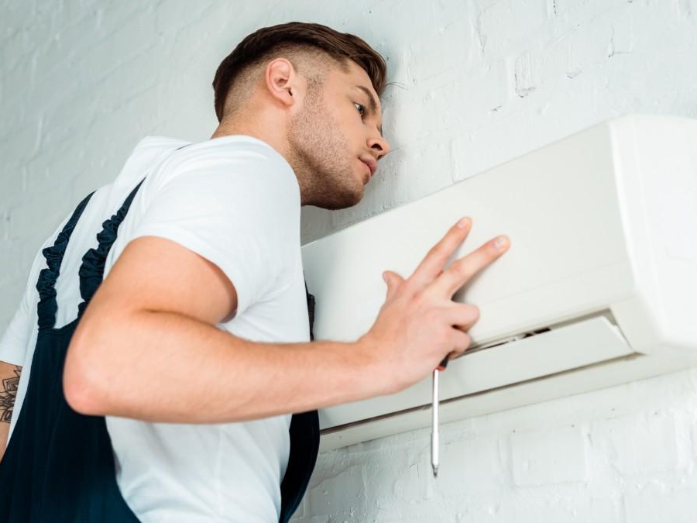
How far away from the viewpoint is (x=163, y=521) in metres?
1.01

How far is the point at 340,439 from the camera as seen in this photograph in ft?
4.58

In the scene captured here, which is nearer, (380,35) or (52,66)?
(380,35)

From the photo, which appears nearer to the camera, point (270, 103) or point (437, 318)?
point (437, 318)

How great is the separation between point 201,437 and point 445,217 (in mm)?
372

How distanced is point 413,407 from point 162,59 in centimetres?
110

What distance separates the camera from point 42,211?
220 cm

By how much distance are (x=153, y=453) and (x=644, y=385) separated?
1.85 ft

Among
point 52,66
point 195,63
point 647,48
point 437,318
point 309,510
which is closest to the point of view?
point 437,318

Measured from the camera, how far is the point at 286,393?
930 mm

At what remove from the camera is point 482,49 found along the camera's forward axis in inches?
56.7

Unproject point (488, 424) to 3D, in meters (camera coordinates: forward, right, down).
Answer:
(1.28, 0.18, 0.22)

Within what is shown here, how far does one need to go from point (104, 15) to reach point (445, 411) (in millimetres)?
1418

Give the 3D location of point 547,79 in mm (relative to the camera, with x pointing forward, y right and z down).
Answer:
(1336, 275, -251)

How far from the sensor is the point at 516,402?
1.21 meters

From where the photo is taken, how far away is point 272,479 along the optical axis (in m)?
1.12

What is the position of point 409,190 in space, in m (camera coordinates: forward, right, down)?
(1.48, 0.09, -0.11)

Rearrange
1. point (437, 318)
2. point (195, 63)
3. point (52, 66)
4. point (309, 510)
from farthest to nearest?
point (52, 66), point (195, 63), point (309, 510), point (437, 318)

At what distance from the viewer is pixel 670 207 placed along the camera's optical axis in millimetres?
1007

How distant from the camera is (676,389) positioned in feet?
3.61

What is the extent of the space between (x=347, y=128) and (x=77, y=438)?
0.60 m

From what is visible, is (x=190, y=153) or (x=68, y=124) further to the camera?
(x=68, y=124)

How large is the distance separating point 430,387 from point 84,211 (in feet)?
1.61
